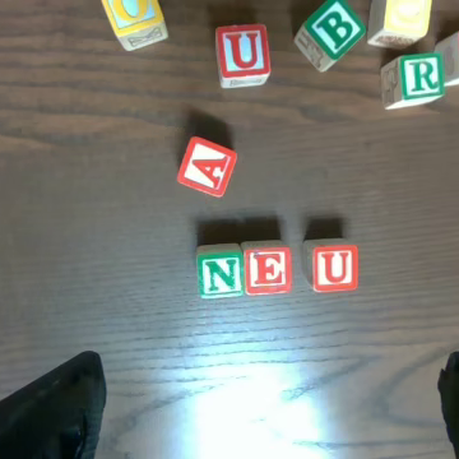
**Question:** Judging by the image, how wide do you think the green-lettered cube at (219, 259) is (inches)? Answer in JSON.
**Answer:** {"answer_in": 1.1}

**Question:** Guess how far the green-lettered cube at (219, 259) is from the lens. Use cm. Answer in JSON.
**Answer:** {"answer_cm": 26.3}

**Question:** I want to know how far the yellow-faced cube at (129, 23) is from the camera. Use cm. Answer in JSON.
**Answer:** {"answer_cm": 23.6}

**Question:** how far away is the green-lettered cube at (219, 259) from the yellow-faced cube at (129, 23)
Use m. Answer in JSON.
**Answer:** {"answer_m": 0.148}

